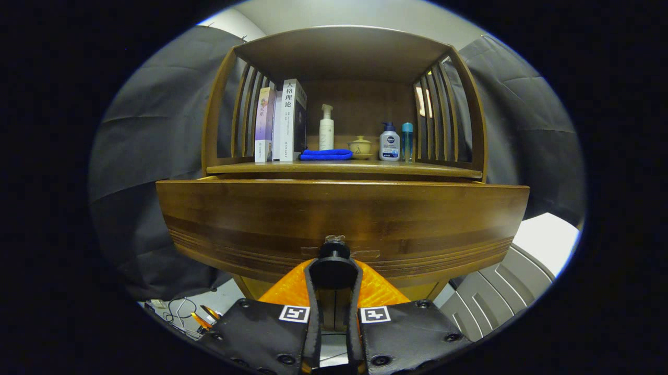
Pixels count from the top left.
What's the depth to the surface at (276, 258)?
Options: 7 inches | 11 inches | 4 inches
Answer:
7 inches
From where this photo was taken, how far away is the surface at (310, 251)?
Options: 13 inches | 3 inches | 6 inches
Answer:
6 inches
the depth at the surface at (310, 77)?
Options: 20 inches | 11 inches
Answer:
20 inches
